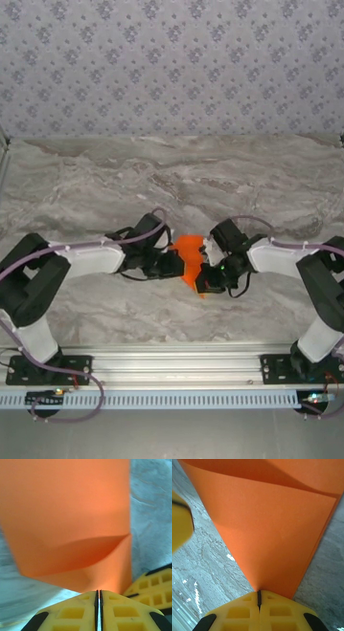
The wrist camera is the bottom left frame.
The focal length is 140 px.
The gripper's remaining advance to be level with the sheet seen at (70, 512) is 2.3 cm.
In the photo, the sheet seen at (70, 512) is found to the left of the gripper.
